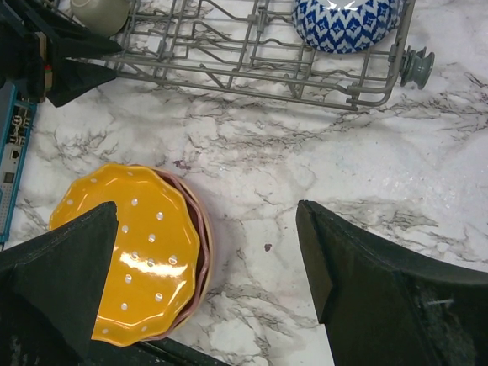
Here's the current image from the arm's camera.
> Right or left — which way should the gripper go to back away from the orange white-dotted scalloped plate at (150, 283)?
right
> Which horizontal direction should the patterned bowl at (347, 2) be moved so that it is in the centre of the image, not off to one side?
left
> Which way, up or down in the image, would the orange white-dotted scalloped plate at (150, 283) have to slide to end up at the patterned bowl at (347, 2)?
up
